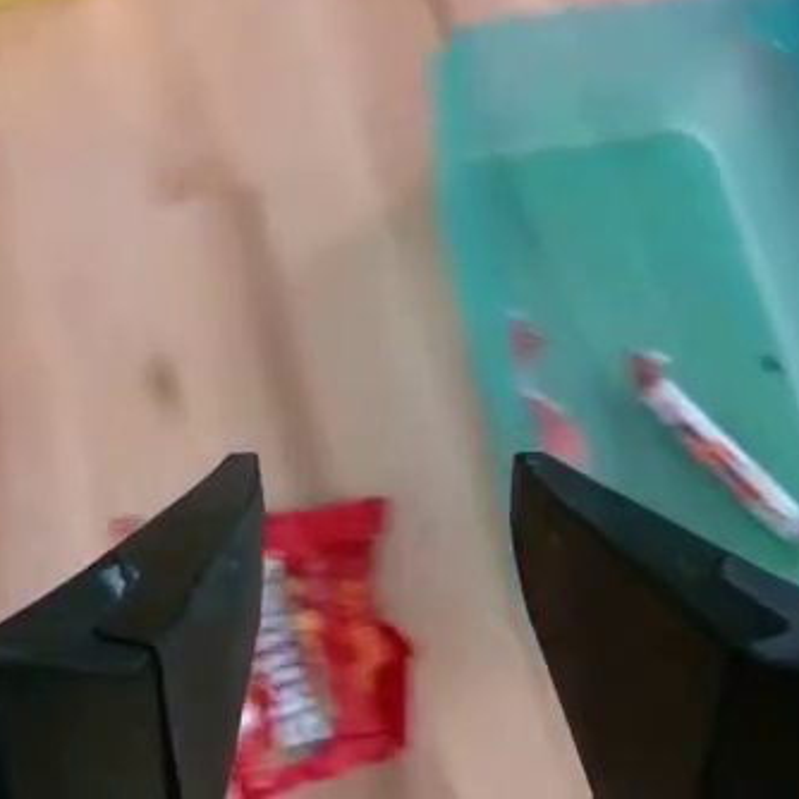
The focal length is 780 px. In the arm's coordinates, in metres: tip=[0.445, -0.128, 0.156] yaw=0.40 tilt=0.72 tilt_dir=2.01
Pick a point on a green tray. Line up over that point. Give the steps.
Green tray: pixel (721, 297)
Going straight down, the gripper lands at: (385, 590)
Gap right in the picture ≈ 0.124 m
Gap up in the picture ≈ 0.101 m
Picture right, in the arm's axes = (cos(yaw), sin(yaw)) = (cos(0.40), sin(0.40)) = (0.921, 0.389)
Picture up, in the arm's axes = (-sin(yaw), cos(yaw)) = (-0.389, 0.921)
Move = gap right × picture right + gap up × picture up = 0.124 × (0.921, 0.389) + 0.101 × (-0.389, 0.921) = (0.075, 0.141) m
Goal = tip + move = (0.445, -0.128) + (0.075, 0.141) = (0.520, 0.013) m
Distance to move = √(0.075² + 0.141²) = 0.160 m
Lined up before moving (within 0.02 m)? 0.160 ≥ 0.02, so no
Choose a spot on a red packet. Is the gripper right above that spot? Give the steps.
Red packet: pixel (316, 647)
Going straight down, the gripper lands at: (385, 590)
Gap right in the picture ≈ -0.020 m
Gap up in the picture ≈ -0.017 m
Picture right, in the arm's axes = (cos(yaw), sin(yaw)) = (cos(0.40), sin(0.40)) = (0.921, 0.389)
Picture up, in the arm's axes = (-sin(yaw), cos(yaw)) = (-0.389, 0.921)
Move = gap right × picture right + gap up × picture up = -0.020 × (0.921, 0.389) + (-0.017) × (-0.389, 0.921) = (-0.012, -0.023) m
Goal = tip + move = (0.445, -0.128) + (-0.012, -0.023) = (0.433, -0.151) m
Distance to move = √((-0.012)² + (-0.023)²) = 0.026 m
Lined up (within 0.02 m)? 0.026 ≥ 0.02, so no
